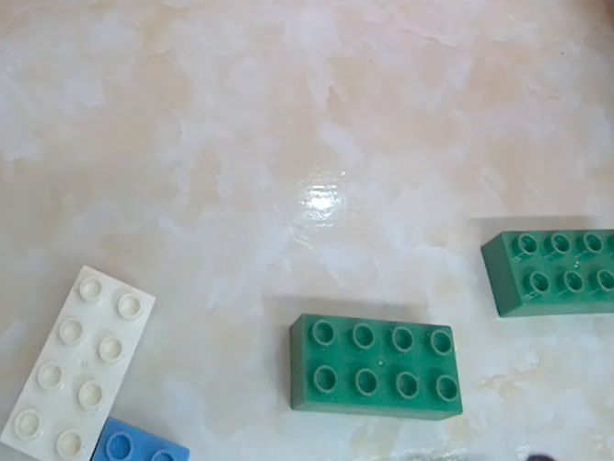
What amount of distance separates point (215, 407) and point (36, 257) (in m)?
0.09

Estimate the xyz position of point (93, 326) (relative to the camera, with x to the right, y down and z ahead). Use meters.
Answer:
(-0.082, 0.033, 0.231)

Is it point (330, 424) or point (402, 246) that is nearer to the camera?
point (330, 424)

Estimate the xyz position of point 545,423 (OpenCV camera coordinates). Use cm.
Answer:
(9.7, 7.3, 28.9)

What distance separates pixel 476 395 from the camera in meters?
0.28

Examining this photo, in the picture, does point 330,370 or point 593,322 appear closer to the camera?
point 330,370

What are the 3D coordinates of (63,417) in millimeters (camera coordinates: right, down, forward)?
(-87, 60, 219)

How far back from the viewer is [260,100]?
1.015 ft

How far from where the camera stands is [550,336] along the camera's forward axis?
0.30m

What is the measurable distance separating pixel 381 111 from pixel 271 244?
0.10 metres

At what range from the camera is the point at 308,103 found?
12.43 inches

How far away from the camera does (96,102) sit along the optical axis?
0.28 metres

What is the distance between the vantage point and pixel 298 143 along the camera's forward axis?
1.003ft

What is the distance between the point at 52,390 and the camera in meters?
0.22

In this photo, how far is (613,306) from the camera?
0.999ft

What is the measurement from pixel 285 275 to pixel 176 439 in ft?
0.26

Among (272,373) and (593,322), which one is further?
(593,322)

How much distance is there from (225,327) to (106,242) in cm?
6.2

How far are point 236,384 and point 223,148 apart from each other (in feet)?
0.33

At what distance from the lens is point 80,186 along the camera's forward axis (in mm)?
268

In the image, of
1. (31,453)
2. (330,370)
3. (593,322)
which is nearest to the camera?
(31,453)

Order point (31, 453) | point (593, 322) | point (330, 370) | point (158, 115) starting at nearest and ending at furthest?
point (31, 453) < point (330, 370) < point (158, 115) < point (593, 322)

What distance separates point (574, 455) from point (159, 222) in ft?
0.64
